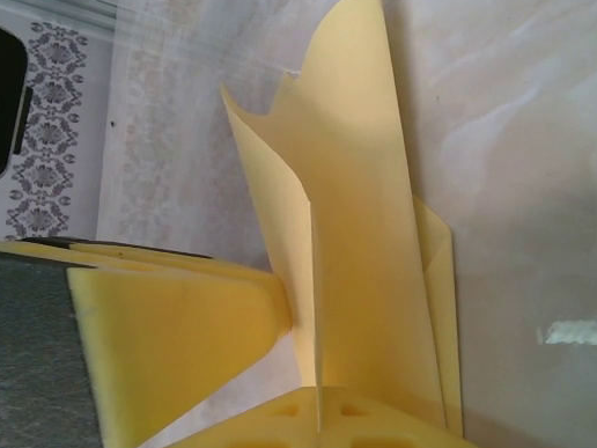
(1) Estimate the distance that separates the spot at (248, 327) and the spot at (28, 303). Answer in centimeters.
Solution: 4.0 cm
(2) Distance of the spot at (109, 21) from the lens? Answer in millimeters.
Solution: 646 mm
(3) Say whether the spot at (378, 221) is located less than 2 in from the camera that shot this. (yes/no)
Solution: no
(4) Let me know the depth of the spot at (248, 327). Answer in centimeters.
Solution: 9.6 cm
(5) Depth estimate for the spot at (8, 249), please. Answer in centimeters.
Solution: 9.2 cm
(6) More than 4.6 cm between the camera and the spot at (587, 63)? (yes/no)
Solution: yes
